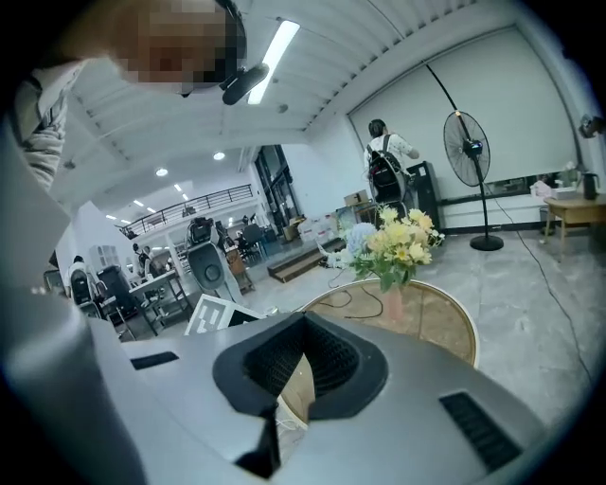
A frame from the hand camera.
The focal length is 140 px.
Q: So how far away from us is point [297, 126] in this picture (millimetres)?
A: 2688 millimetres
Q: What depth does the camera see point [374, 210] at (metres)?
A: 1.940 metres
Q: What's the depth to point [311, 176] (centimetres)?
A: 355.9 centimetres
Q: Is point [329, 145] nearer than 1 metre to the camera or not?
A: no
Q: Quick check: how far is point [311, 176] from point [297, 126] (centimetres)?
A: 127.1 centimetres
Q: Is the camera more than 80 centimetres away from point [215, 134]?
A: yes
